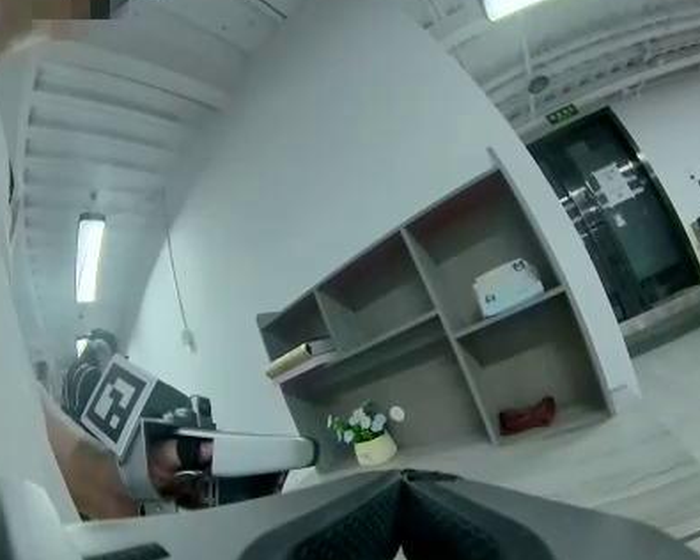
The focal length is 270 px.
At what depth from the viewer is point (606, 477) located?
0.196 meters

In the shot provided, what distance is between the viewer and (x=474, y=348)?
2.019 feet

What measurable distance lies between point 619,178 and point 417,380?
11.622 feet

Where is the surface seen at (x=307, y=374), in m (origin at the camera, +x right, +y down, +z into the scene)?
(-0.145, 0.302, 0.835)

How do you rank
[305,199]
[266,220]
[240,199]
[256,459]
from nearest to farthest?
1. [256,459]
2. [305,199]
3. [266,220]
4. [240,199]

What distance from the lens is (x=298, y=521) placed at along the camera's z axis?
2.10 inches

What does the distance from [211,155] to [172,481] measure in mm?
1815

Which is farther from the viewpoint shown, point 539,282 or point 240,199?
point 240,199

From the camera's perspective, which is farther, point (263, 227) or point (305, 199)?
point (263, 227)

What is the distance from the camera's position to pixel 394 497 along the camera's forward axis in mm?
79

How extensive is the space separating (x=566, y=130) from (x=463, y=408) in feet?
11.362

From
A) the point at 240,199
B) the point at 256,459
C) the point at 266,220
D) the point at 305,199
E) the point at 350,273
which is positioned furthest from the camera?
the point at 240,199

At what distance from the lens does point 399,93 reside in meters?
0.812

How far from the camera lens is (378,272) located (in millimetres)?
798

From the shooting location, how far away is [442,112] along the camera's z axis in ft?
2.363

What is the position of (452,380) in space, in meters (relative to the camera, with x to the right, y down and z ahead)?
(0.278, 0.270, 0.655)

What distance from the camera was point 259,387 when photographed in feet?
3.948

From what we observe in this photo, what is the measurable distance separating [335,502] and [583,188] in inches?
148.73

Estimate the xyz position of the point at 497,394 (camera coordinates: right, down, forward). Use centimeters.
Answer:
(37.7, 28.8, 57.6)

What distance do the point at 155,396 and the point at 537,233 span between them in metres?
0.608

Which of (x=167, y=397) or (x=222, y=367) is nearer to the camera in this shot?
(x=167, y=397)

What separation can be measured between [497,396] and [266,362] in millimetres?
963

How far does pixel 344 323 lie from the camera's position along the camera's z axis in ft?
2.642
